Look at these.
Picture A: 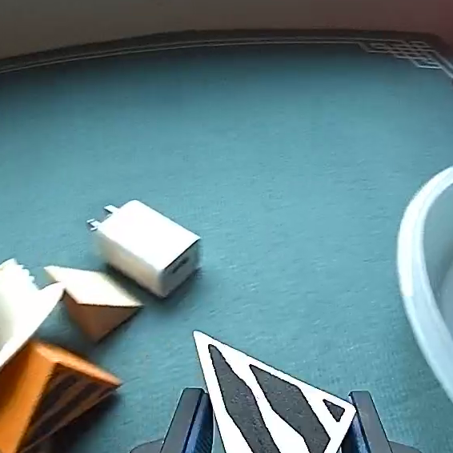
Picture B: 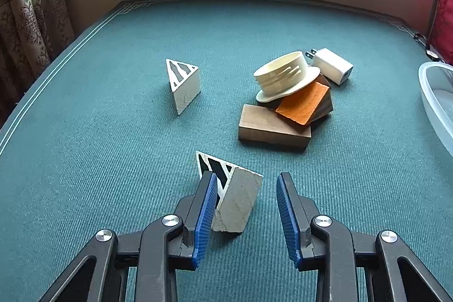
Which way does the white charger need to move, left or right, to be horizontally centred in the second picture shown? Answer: Left
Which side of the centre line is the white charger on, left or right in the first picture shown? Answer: Left
